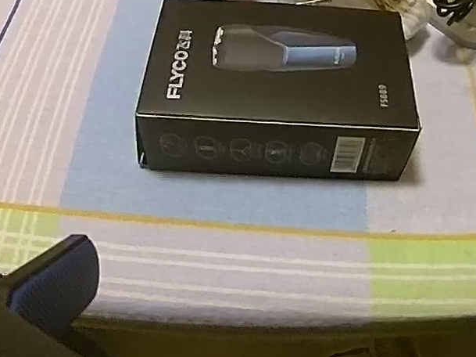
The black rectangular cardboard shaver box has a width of 86 millimeters.
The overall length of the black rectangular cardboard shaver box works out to 122 millimeters.
